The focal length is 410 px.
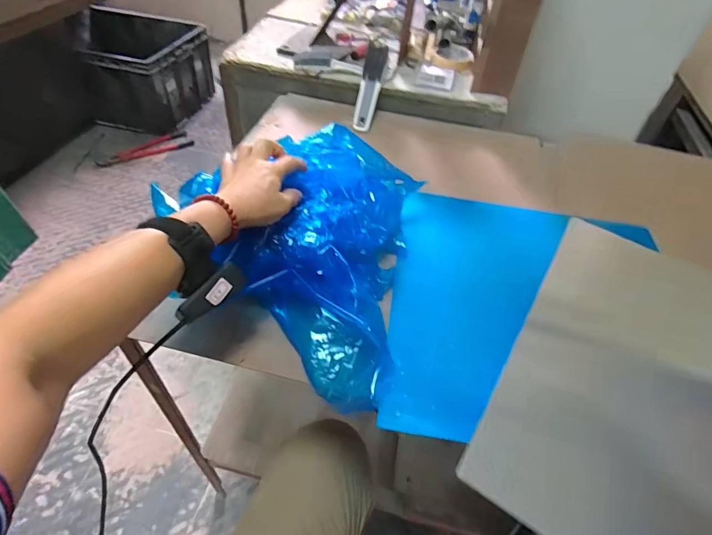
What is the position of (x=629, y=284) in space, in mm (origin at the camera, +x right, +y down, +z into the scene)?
(366, 23, 553)

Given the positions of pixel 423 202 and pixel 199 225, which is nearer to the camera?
pixel 199 225

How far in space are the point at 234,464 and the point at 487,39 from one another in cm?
97.4

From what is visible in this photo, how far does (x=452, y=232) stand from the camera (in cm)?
64.4

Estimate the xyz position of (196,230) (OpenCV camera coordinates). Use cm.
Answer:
(-14.5, -3.4, 37.6)

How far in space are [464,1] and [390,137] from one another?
439 millimetres

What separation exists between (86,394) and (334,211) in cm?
111.2

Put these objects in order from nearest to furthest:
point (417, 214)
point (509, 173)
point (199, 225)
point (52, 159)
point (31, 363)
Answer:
point (31, 363) → point (199, 225) → point (417, 214) → point (509, 173) → point (52, 159)

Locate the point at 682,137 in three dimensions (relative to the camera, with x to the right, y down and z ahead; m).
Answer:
(1.138, -0.452, 1.443)

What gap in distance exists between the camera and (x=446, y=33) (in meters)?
0.94

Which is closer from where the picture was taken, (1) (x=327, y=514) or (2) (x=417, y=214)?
(1) (x=327, y=514)

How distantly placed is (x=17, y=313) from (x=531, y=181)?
72.3 centimetres

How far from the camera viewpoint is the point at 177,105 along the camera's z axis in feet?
7.12

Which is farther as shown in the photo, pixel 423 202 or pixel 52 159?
pixel 52 159

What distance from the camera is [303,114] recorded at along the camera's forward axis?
842mm

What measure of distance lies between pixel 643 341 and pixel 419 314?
0.29m

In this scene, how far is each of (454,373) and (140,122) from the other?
86.79 inches

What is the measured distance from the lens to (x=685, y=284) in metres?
0.50

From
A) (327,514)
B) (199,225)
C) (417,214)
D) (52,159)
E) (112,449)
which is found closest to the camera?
(199,225)

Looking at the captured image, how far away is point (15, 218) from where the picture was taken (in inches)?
60.13

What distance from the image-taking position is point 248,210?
0.42m

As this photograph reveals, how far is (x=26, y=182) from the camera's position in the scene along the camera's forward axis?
179.1 centimetres

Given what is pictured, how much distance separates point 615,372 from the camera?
55.8 centimetres
